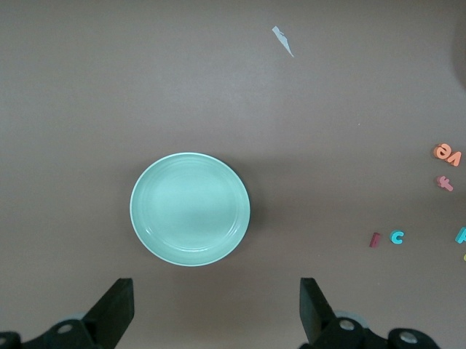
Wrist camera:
> I'm curious how wide the green plate seen at column 190, row 210 is. (in cm)
19.7cm
